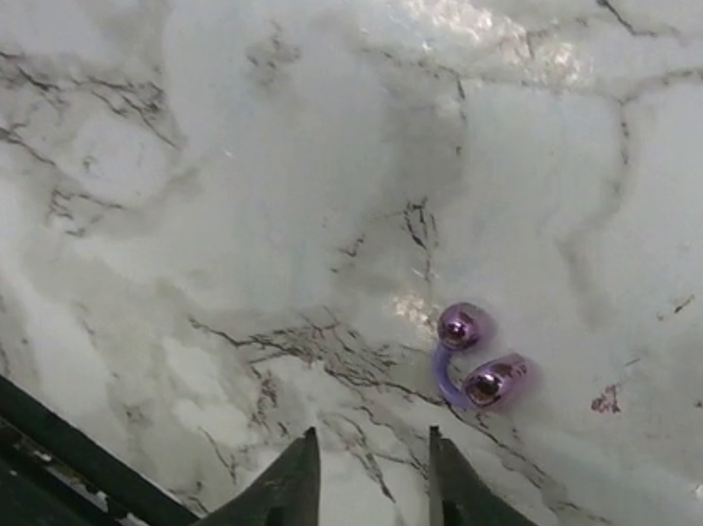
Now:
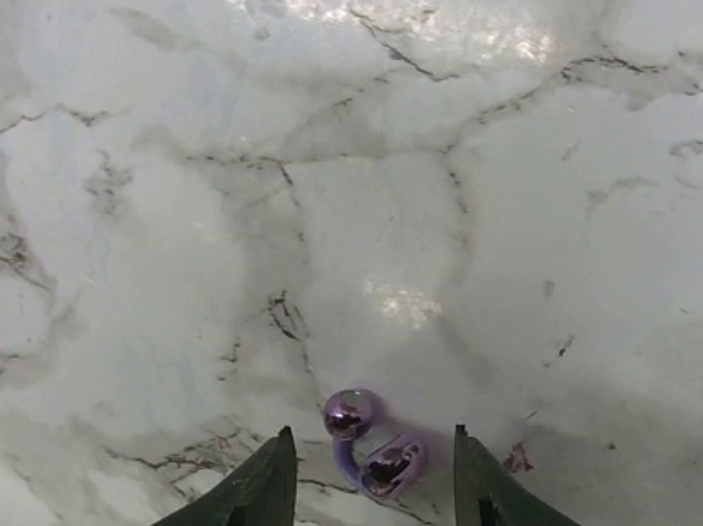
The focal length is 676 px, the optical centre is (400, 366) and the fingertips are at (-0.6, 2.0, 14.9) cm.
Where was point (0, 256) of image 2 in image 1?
[132, 103]
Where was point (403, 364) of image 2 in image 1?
[524, 290]
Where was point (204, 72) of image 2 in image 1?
out of view
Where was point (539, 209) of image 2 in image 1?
[695, 175]
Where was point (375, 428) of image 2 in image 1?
[481, 345]
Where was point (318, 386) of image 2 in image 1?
[432, 295]
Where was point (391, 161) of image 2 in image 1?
[568, 100]
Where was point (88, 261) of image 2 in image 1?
[227, 127]
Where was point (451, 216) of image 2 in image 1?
[611, 164]
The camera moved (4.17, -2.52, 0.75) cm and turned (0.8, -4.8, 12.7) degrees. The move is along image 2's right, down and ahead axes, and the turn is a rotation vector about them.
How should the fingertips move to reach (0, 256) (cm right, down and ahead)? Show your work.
Same point in image 1: (132, 103)
Lens distortion: small
With the camera's turn undone = (132, 103) rotated by (-0.8, 4.8, -12.7) degrees = (149, 179)
Parallax in x = 149 - 0 = 149 px
Pixels from centre = 149 - 400 = -251 px
Depth = (focal length * move right - pixels from centre * move ahead) / parallax = (676 * 4.17 - (-251) * 0.75) / 149 = (2818.92 - (-188.25)) / 149 = 3007.17 / 149 = 20.2 cm
Right of the camera: about -12.1 cm
Down from the camera: about -3.4 cm
Offset = (right, down, depth) - fingertips = (-12.1, -3.4, 20.2) - (-0.6, 2.0, 14.9) = (-11.5, -5.4, 5.3) cm
Between the fingers? no
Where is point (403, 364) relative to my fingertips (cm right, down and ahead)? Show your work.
Same point in image 1: (524, 290)
Lens distortion: small
With the camera's turn undone = (524, 290) rotated by (-0.8, 4.8, -12.7) degrees = (564, 266)
Parallax in x = 564 - 403 = 161 px
Pixels from centre = 564 - 400 = 164 px
Depth = (focal length * move right - pixels from centre * move ahead) / parallax = (676 * 4.17 - 164 * 0.75) / 161 = (2818.92 - 123) / 161 = 2695.92 / 161 = 16.7 cm
Right of the camera = (x - centre x) * depth / focal length = (403 - 400) * 16.7 / 676 = 0.1 cm
Down from the camera = (y - centre y) * depth / focal length = (364 - 366) * 16.7 / 676 = 0.0 cm
Offset = (right, down, depth) - fingertips = (0.1, 0.0, 16.7) - (-0.6, 2.0, 14.9) = (0.7, -2.0, 1.8) cm
Between the fingers? no
